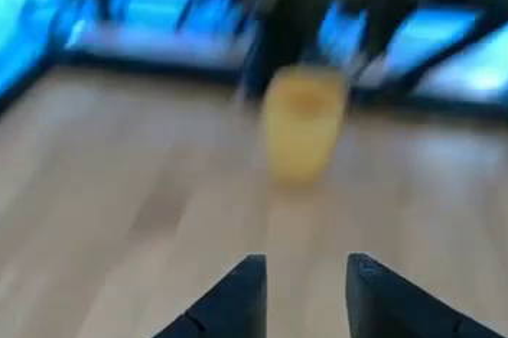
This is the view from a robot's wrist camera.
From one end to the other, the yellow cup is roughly 13.7 cm.
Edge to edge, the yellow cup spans 8.6 cm.
